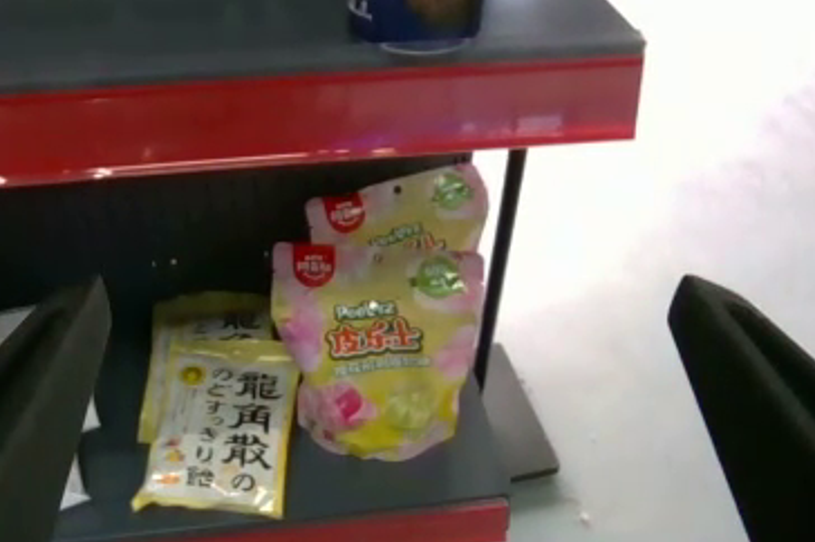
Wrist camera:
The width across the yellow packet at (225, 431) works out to 0.12 m.
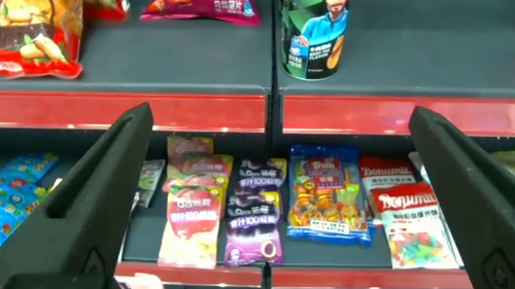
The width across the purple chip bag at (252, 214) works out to 0.10 m.
